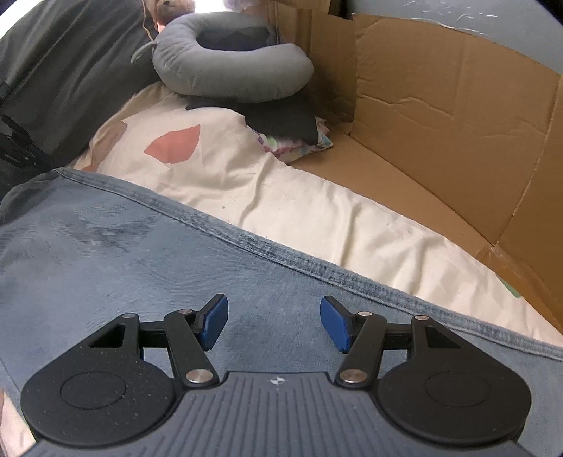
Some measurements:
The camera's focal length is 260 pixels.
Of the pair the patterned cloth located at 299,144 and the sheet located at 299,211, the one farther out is the patterned cloth.
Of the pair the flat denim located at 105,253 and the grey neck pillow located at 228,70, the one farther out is the grey neck pillow.
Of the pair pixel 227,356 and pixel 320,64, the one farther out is pixel 320,64.
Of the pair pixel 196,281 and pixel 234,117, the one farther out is pixel 234,117.
